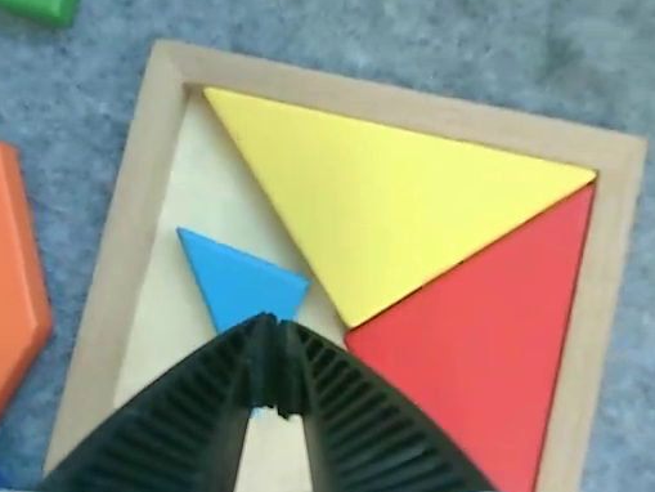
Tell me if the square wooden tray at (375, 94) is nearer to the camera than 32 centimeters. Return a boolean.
True

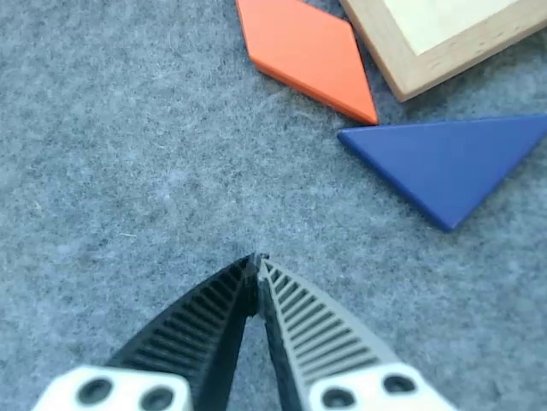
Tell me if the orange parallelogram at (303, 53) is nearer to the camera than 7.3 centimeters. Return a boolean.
False

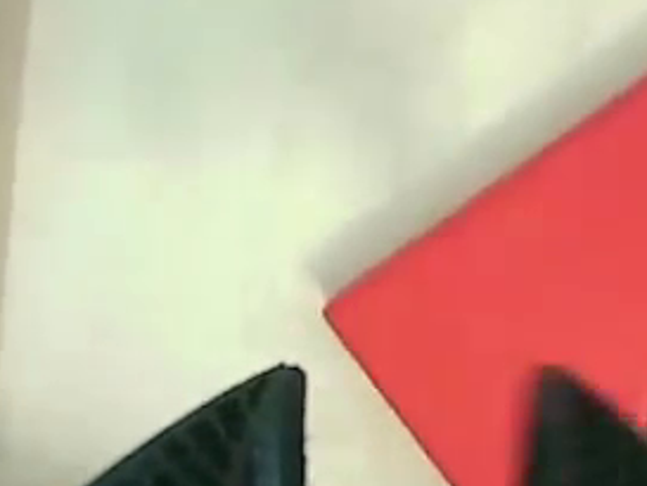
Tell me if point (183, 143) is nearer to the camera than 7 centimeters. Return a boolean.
False

